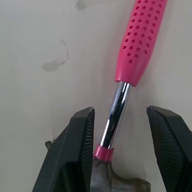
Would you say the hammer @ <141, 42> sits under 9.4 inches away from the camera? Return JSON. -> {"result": true}
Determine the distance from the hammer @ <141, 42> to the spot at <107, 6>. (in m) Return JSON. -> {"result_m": 0.04}
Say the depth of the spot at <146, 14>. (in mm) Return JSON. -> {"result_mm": 110}
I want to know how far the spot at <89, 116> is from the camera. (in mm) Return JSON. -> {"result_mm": 83}
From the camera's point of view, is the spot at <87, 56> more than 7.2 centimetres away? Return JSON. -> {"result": true}
